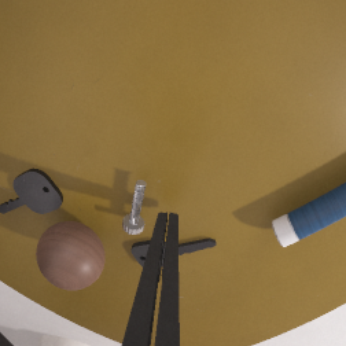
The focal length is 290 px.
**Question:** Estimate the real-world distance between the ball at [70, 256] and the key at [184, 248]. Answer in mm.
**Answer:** They're about 66 mm apart.

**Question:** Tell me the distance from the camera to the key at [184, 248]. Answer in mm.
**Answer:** Depth: 166 mm.

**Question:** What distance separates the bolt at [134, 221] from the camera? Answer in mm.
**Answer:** 149 mm, roughly.

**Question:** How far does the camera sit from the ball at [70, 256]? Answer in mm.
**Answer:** Maybe 135 mm.

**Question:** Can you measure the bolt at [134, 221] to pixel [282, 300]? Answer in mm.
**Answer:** About 145 mm apart.

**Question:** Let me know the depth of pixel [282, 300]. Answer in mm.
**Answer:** It's 207 mm away.

